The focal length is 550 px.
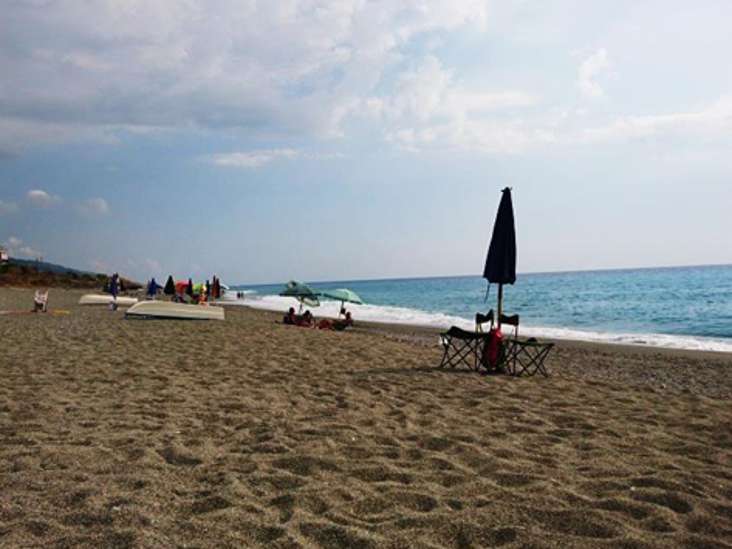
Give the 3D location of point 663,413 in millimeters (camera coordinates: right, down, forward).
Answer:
(3284, 1549, 6385)

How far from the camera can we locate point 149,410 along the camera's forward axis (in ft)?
18.6

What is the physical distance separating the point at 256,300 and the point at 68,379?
41843mm

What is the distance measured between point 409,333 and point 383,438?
13.9 metres

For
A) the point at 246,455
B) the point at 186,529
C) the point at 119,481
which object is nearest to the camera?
the point at 186,529

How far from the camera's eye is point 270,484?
12.4 feet

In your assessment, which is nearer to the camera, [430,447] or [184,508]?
[184,508]

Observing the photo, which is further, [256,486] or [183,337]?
[183,337]

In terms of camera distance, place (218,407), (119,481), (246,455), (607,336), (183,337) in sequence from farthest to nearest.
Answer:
(607,336) > (183,337) > (218,407) > (246,455) > (119,481)

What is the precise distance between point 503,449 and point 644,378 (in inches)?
260

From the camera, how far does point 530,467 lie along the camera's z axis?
4311 millimetres

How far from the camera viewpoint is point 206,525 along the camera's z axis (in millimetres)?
3109

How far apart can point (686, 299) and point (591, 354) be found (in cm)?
3251

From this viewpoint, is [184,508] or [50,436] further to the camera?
[50,436]

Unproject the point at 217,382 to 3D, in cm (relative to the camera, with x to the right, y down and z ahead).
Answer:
(-198, 144, 723)

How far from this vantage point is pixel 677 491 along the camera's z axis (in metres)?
3.94

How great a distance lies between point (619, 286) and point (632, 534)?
70618mm

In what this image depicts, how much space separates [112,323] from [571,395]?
1208cm

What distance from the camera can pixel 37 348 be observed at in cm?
950

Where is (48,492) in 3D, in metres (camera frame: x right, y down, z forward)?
(-2.05, 1.41, 3.44)

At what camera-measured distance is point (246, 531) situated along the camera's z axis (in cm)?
306

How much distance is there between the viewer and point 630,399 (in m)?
7.17

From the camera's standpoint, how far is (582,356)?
43.9 feet
